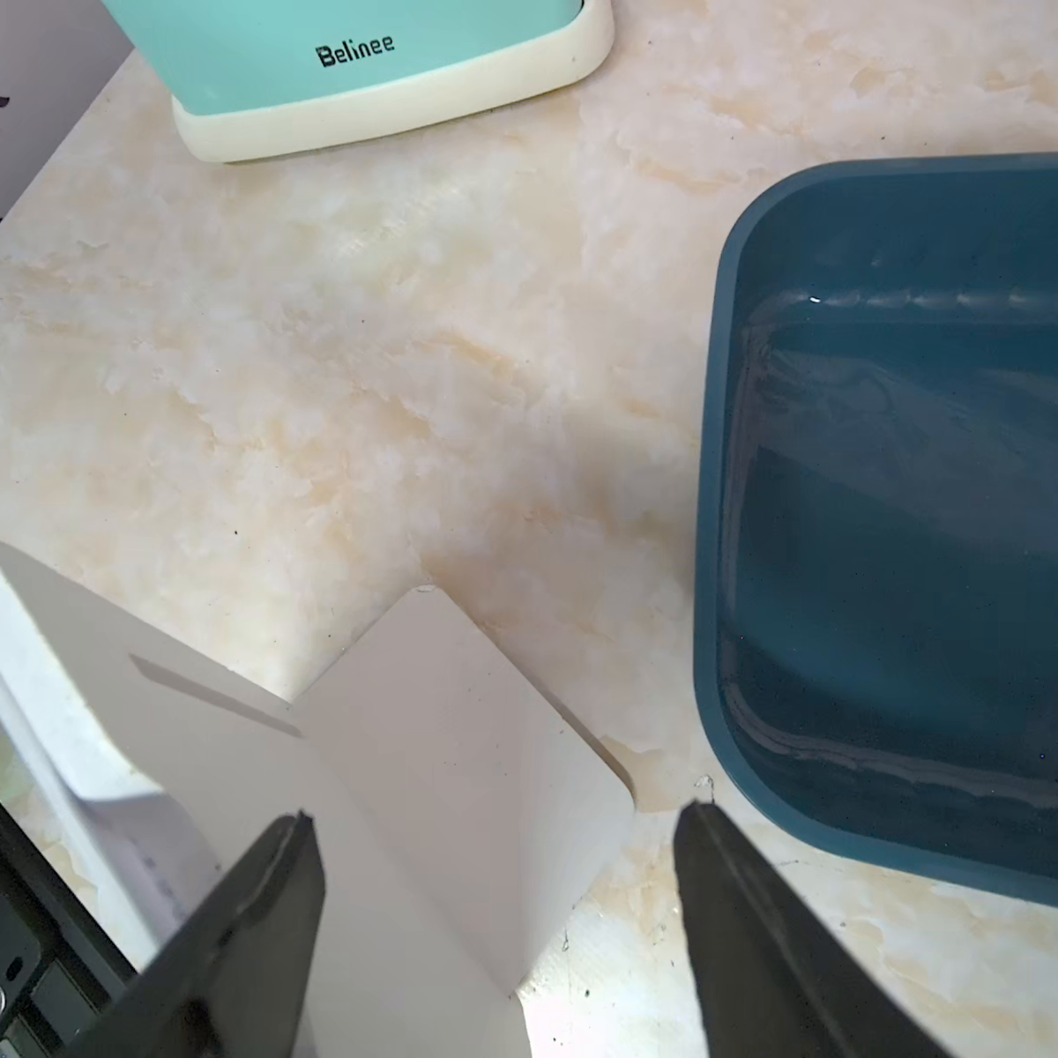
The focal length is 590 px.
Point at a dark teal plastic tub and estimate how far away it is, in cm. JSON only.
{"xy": [1032, 545], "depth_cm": 26.2}
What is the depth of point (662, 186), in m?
0.341
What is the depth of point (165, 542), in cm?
34.8
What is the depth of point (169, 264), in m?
0.392
